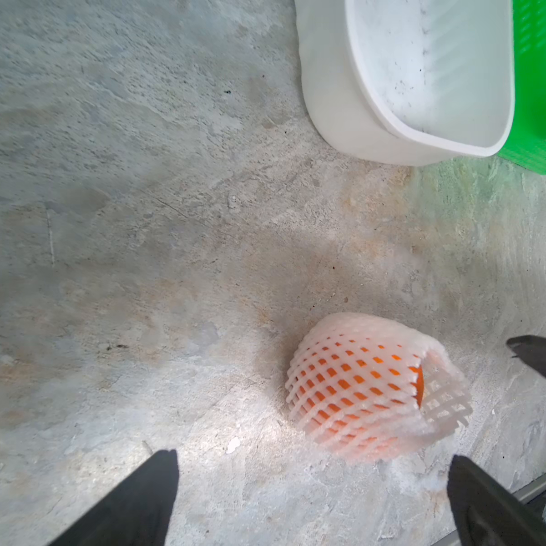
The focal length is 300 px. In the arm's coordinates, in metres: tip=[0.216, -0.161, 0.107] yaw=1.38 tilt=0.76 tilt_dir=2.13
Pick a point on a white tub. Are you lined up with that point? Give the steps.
White tub: at (409, 65)
Spot straight below the gripper: (222, 384)
Gap right in the image ≈ 0.152 m
Gap up in the image ≈ 0.227 m
Image right, in the arm's axes = (cos(yaw), sin(yaw)) = (cos(1.38), sin(1.38)) = (0.190, 0.982)
Image up, in the arm's axes = (-sin(yaw), cos(yaw)) = (-0.982, 0.190)
Move = gap right · image right + gap up · image up = 0.152 · (0.190, 0.982) + 0.227 · (-0.982, 0.190) = (-0.194, 0.192) m
New position = tip + move = (0.216, -0.161) + (-0.194, 0.192) = (0.022, 0.031) m
Length of the move = √((-0.194)² + 0.192²) = 0.273 m
Lined up (within 0.02 m)? 0.273 ≥ 0.02, so no
